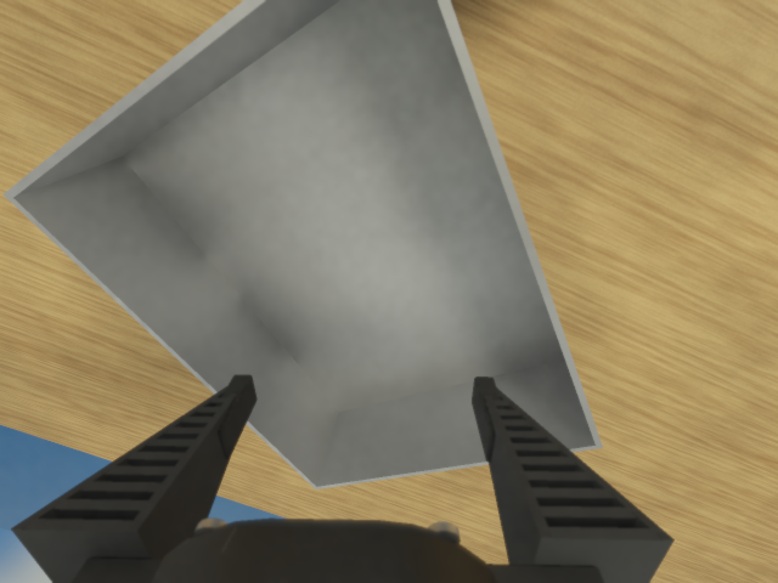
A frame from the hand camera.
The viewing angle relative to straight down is 36 degrees.
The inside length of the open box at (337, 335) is 18.4 cm.
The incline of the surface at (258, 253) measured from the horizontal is 0 degrees.
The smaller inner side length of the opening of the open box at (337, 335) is 14.4 cm.
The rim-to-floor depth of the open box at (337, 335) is 5.0 cm.
